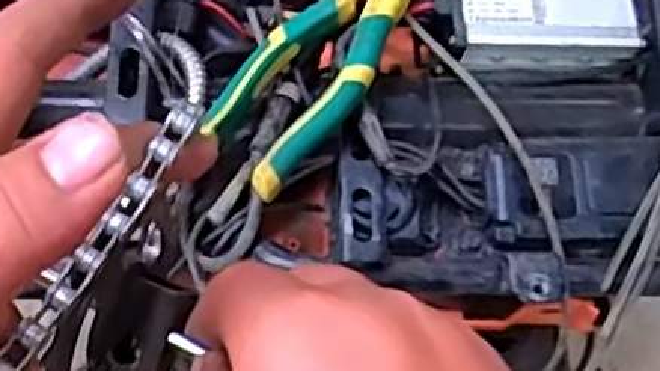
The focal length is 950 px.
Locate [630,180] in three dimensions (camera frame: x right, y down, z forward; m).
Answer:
(0.154, -0.002, 0.504)

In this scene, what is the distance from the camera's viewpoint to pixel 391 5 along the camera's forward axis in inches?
19.94

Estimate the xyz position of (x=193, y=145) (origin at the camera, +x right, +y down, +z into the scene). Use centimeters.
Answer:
(-4.1, -1.2, 28.0)

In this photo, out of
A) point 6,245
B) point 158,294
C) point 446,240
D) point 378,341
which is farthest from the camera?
point 446,240

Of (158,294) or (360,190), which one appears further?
(360,190)

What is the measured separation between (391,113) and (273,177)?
0.356 feet

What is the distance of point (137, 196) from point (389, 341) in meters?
0.087

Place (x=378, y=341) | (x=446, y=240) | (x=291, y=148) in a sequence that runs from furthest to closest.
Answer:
(x=446, y=240)
(x=291, y=148)
(x=378, y=341)

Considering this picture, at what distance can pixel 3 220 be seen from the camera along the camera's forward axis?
170 mm

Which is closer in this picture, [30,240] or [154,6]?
[30,240]

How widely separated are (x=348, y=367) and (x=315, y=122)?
270 millimetres

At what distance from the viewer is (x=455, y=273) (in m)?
0.488

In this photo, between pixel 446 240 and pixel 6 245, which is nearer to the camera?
pixel 6 245

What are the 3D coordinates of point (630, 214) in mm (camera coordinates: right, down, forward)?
(151, 15, 494)

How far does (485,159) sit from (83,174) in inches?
14.77

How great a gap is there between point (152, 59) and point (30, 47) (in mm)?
290

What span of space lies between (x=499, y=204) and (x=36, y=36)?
0.321 metres

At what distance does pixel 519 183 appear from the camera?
1.656ft

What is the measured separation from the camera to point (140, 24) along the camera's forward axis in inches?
20.36

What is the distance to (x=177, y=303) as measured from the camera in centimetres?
28.7

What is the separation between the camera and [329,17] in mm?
512

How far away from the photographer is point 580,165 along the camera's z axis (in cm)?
50.6

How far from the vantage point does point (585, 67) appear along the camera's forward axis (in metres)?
0.552
